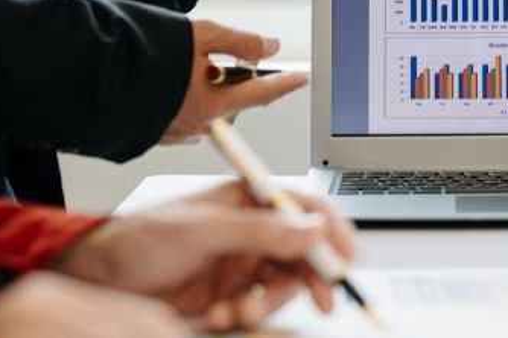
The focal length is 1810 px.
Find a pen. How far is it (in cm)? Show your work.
Position in the image: (285, 207)
Edge pixels: (215, 119), (379, 326)
Span in the image = √((379 - 215)² + (326 - 119)²) = 264 px
True span ≈ 15.3 cm
Distance = focal length · true span / span in the image = 1810 · 15.3 / 264 = 104.9 cm
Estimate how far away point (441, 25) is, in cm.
147.2
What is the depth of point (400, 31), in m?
1.475
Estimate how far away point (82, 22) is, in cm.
111.5
